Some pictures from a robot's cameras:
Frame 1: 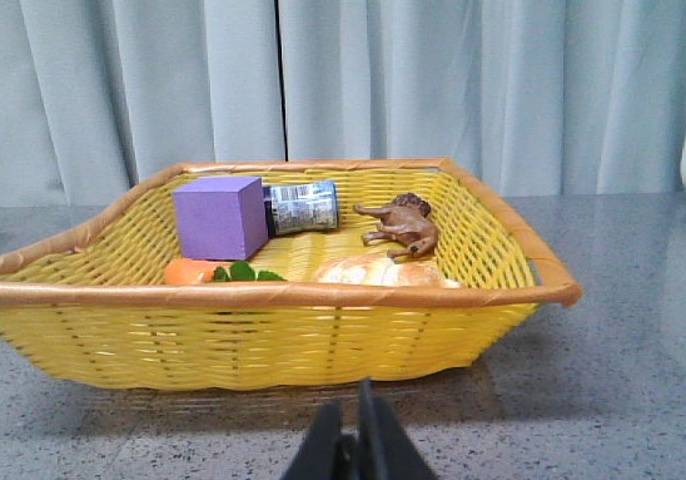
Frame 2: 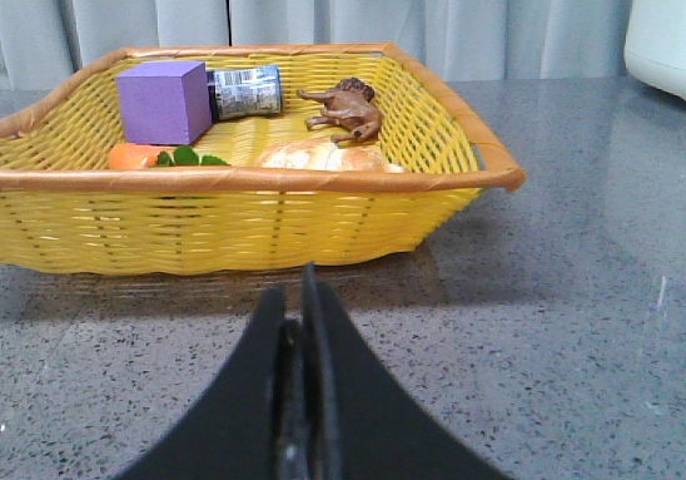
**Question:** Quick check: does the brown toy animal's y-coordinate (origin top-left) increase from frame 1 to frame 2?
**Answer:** no

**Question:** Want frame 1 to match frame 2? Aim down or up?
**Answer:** down

